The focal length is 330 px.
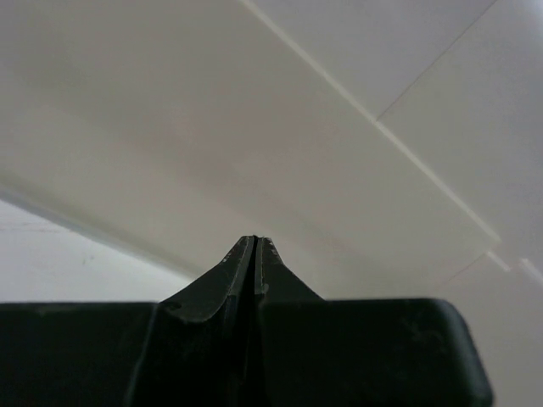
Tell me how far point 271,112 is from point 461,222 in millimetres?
545

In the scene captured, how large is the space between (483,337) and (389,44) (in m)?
0.721

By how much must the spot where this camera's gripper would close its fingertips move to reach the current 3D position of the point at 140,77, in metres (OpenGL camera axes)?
(-0.199, 0.230, -0.387)

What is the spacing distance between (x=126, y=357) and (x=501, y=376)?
96.5cm

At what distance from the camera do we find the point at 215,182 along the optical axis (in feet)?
2.181

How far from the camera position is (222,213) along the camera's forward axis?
0.710 meters

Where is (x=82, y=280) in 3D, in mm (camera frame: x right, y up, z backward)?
(-328, -129, -589)

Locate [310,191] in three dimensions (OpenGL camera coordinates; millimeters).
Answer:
(96, 36, -697)

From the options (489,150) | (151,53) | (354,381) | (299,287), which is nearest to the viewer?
(354,381)

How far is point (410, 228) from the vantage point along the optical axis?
30.97 inches

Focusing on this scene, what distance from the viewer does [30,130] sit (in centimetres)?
57.2

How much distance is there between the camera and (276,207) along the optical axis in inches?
28.14

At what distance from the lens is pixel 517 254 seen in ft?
2.749

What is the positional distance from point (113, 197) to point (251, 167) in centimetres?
28.6

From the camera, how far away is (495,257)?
2.811 feet

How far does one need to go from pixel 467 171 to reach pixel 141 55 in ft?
2.210

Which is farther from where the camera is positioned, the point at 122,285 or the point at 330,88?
the point at 122,285

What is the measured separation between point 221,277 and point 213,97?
1.709ft

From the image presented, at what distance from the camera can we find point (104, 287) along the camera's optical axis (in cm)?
60.8

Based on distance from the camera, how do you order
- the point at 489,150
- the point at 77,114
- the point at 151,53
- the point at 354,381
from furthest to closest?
1. the point at 489,150
2. the point at 77,114
3. the point at 151,53
4. the point at 354,381

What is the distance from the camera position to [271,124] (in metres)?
0.603

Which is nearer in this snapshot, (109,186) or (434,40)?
(434,40)

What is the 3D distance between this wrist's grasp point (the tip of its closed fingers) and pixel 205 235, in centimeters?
60.8

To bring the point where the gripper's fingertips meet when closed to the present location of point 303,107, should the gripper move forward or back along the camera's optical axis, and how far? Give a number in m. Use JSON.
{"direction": "forward", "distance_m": 0.439}

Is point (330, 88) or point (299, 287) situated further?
point (330, 88)

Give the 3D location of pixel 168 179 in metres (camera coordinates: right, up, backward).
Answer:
(-0.191, 0.057, -0.652)

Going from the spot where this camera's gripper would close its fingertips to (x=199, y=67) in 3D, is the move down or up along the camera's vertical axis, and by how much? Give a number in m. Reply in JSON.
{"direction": "up", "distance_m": 0.246}
